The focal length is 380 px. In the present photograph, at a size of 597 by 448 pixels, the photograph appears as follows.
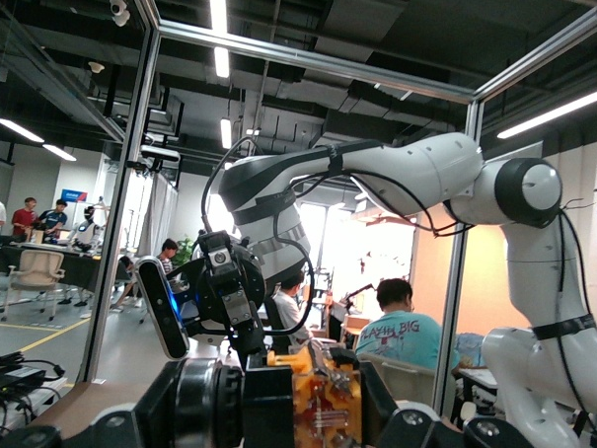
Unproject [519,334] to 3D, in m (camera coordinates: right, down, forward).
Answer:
(0.430, 0.214, 0.738)

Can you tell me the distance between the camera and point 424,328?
2.086m

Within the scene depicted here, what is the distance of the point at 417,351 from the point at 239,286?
1.847 meters

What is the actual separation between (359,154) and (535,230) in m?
0.326

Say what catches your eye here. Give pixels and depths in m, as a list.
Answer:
- orange switch (325, 405): 0.128 m

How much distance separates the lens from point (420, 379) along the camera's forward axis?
163.7 centimetres

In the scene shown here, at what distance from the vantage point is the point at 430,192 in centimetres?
56.8

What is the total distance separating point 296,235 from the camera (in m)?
0.521

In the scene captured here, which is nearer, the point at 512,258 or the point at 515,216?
the point at 515,216

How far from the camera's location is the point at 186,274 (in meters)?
0.369

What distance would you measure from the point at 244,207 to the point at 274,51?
37.92 inches

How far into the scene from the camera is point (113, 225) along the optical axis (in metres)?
1.175

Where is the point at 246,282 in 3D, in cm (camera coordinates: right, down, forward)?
(-5.4, 6.1, 39.4)

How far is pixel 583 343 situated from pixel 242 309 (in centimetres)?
58.6

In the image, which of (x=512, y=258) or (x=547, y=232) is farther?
(x=512, y=258)

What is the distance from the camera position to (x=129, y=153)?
118.5 centimetres

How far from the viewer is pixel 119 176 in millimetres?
1192

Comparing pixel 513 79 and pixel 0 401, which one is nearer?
pixel 0 401
